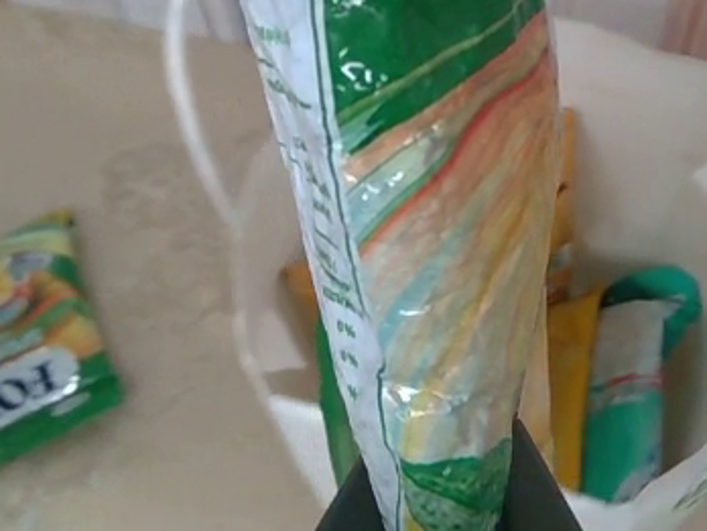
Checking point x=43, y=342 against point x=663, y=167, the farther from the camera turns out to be point x=43, y=342.
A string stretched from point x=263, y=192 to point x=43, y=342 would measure 304 mm.
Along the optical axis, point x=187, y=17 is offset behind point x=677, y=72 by 388 mm.
